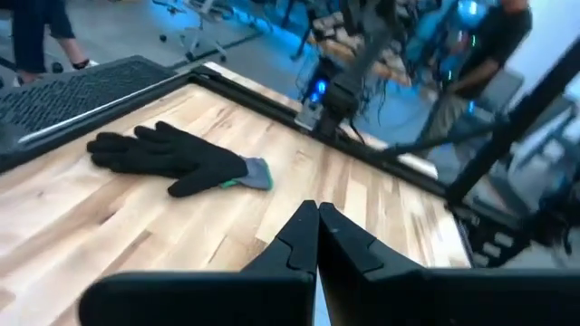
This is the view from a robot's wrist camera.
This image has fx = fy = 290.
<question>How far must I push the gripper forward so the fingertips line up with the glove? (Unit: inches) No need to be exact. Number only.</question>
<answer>14</answer>
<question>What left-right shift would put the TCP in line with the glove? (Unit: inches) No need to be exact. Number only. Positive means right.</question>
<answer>-8</answer>
